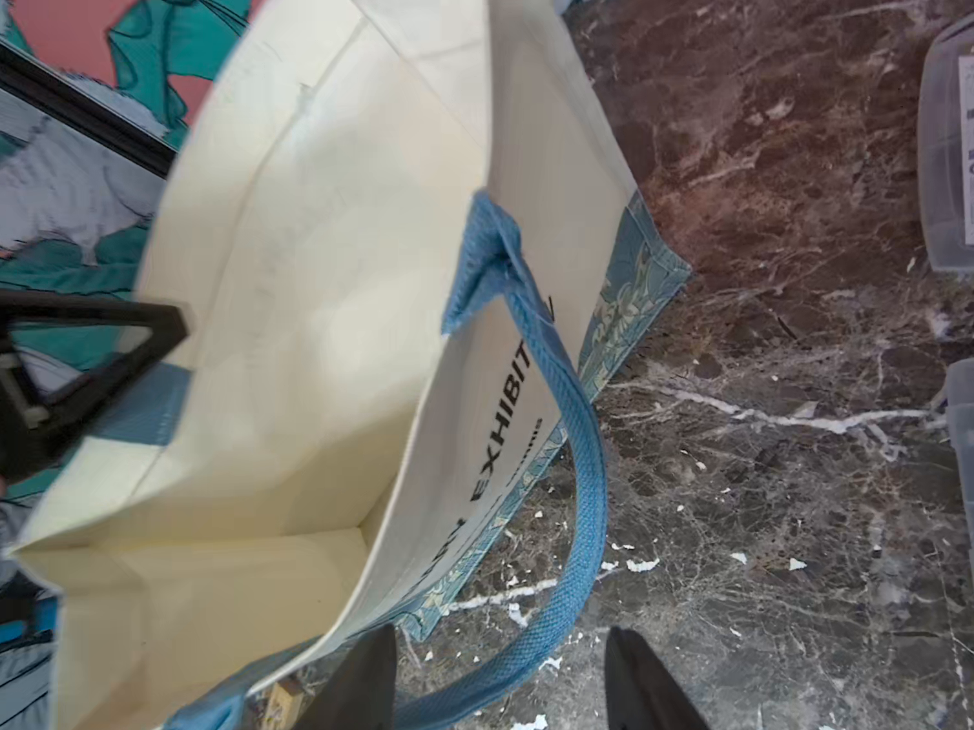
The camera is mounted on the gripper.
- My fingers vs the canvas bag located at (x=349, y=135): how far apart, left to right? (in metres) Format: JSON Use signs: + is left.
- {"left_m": 0.075}
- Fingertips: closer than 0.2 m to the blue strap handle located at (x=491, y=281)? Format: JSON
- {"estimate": true}
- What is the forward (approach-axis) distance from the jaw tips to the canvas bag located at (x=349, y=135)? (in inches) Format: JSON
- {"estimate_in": 7.2}
